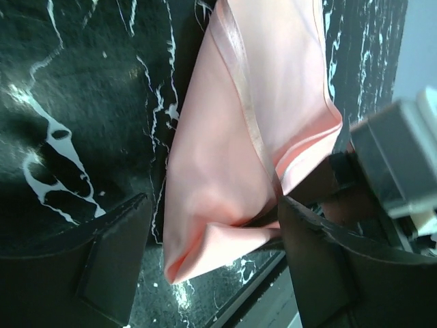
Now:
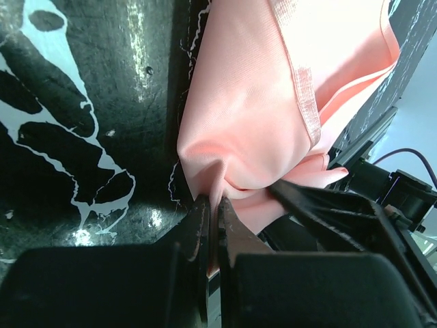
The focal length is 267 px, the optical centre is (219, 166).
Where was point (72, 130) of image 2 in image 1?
[76, 194]
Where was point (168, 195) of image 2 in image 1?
[153, 238]
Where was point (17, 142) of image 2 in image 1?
[43, 203]
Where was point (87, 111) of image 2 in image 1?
[85, 180]
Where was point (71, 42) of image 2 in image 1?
[73, 142]
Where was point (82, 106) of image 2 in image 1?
[82, 178]
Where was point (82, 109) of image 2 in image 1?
[82, 180]
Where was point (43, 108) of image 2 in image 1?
[58, 182]
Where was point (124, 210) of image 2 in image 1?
hidden
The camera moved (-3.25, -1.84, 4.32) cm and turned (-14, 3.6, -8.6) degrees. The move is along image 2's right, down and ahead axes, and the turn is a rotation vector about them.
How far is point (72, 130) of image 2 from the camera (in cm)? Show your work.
Match in image 1: (76, 194)
Lens distortion: small
Corrected for the turn = (76, 194) rotated by (14, -3.6, 8.6) degrees = (54, 104)
Disparity in y = 104 − 130 = -26 px
Pixels from centre = 104 − 166 = -62 px
Depth = (focal length × move down − pixels from centre × move ahead) / disparity = (267 × (-1.84) − (-62) × 4.32) / (-26) = (-491.28 − (-267.84)) / (-26) = -223.44 / (-26) = 8.6 cm
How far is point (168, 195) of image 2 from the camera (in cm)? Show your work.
Match in image 1: (153, 238)
Lens distortion: small
Corrected for the turn = (153, 238) rotated by (14, -3.6, 8.6) degrees = (132, 160)
Disparity in x = 132 − 168 = -36 px
Pixels from centre = 132 − 219 = -87 px
Depth = (focal length × move right − pixels from centre × move ahead) / disparity = (267 × (-3.25) − (-87) × 4.32) / (-36) = (-867.75 − (-375.84)) / (-36) = -491.91 / (-36) = 13.7 cm
